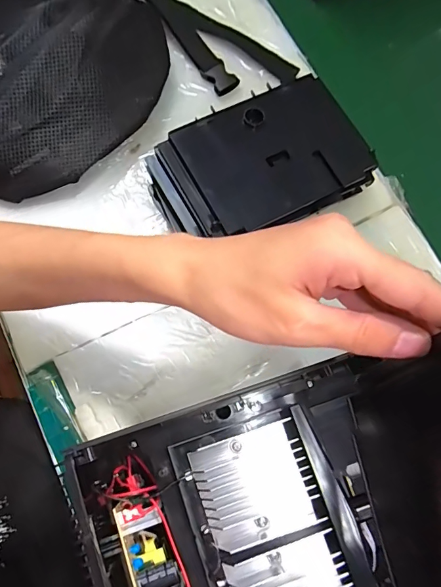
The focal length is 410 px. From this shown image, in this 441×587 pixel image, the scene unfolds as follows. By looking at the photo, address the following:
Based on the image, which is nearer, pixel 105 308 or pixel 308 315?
pixel 308 315

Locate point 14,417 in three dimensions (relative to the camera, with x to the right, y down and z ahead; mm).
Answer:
(-247, 149, 471)

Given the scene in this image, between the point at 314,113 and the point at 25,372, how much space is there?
0.383 m

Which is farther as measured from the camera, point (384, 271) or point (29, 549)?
point (29, 549)

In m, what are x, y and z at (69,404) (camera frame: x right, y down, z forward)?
(-0.146, 0.108, 0.383)

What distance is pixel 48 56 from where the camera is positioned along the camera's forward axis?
405 millimetres

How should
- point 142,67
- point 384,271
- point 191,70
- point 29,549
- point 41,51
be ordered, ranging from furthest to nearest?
point 191,70 → point 142,67 → point 41,51 → point 29,549 → point 384,271

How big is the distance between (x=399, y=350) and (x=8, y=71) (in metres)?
0.429

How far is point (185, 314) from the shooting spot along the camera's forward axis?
409 millimetres

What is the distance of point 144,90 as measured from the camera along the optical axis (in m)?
0.442

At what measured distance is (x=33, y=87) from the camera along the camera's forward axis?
0.403m

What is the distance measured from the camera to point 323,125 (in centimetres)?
41.7

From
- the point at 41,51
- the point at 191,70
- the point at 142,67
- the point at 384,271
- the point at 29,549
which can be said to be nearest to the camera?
the point at 384,271

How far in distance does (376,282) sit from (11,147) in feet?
1.286

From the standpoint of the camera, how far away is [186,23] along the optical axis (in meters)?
0.513

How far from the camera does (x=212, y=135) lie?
405 mm

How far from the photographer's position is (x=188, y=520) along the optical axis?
268 mm

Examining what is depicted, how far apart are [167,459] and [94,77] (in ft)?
1.233

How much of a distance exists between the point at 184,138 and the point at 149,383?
0.236 meters

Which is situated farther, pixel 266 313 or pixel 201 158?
pixel 201 158

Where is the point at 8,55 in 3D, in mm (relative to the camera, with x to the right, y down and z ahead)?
(-205, -229, 401)

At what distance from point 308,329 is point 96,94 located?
36.8 cm

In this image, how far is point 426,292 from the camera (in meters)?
0.169
